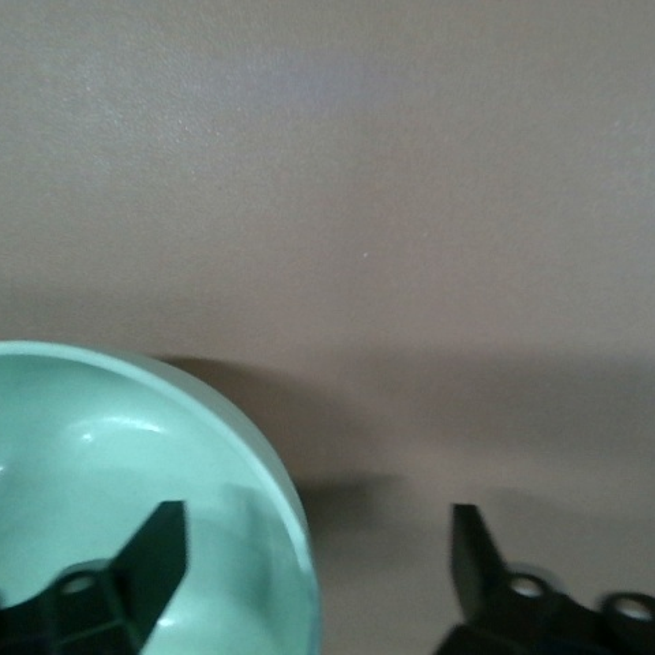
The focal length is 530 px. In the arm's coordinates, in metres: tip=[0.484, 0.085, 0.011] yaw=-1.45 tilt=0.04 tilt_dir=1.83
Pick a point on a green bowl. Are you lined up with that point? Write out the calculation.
Green bowl: pixel (53, 452)
Spot straight below the gripper: (323, 521)
Gap right in the image ≈ -0.090 m
Gap up in the image ≈ 0.019 m
Image right, in the arm's axes = (cos(yaw), sin(yaw)) = (cos(-1.45), sin(-1.45)) = (0.121, -0.993)
Image up, in the arm's axes = (-sin(yaw), cos(yaw)) = (0.993, 0.121)
Move = gap right * image right + gap up * image up = -0.090 * (0.121, -0.993) + 0.019 * (0.993, 0.121) = (0.008, 0.092) m
Target = tip + move = (0.484, 0.085) + (0.008, 0.092) = (0.492, 0.177) m
Length of the move = sqrt(0.008^2 + 0.092^2) = 0.092 m
Lined up (within 0.02 m)? 0.092 >= 0.02, so no
